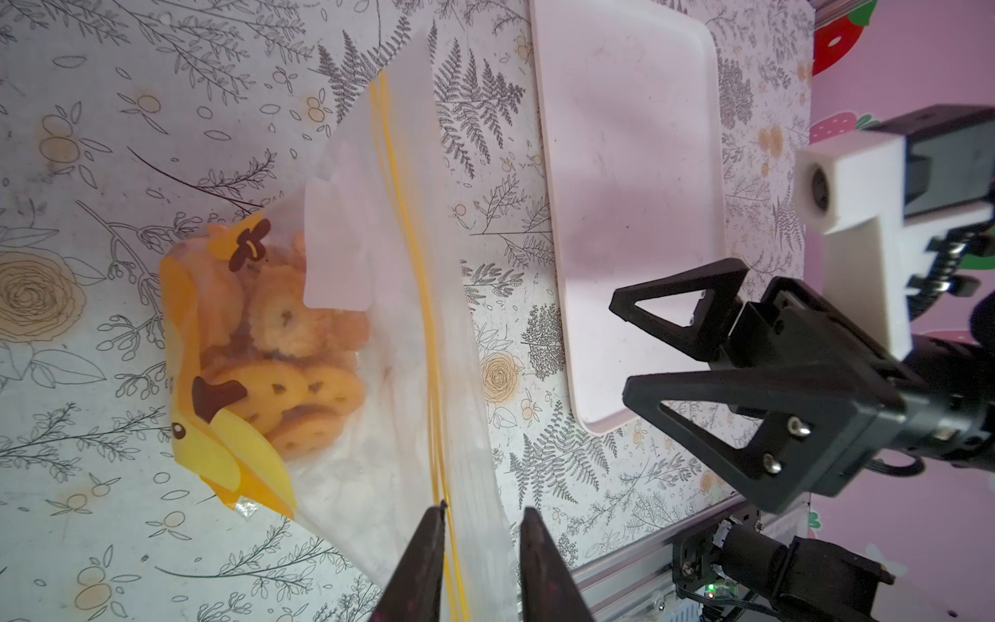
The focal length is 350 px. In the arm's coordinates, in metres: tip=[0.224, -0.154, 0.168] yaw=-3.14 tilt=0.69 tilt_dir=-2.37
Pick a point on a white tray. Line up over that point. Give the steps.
White tray: pixel (627, 70)
Going straight down, the gripper lands at: (364, 401)
Gap right in the picture ≈ 0.251 m
Gap up in the picture ≈ 0.284 m
Picture right, in the arm's axes = (cos(yaw), sin(yaw)) = (cos(-3.14), sin(-3.14)) = (-1.000, -0.002)
Picture up, in the arm's axes = (-sin(yaw), cos(yaw)) = (0.002, -1.000)
Move = gap right × picture right + gap up × picture up = 0.251 × (-1.000, -0.002) + 0.284 × (0.002, -1.000) = (-0.250, -0.285) m
Target = tip + move = (0.224, -0.154) + (-0.250, -0.285) = (-0.026, -0.439) m
Length of the move = √((-0.250)² + (-0.285)²) = 0.379 m
Lined up before the move (within 0.02 m)? 0.379 ≥ 0.02, so no
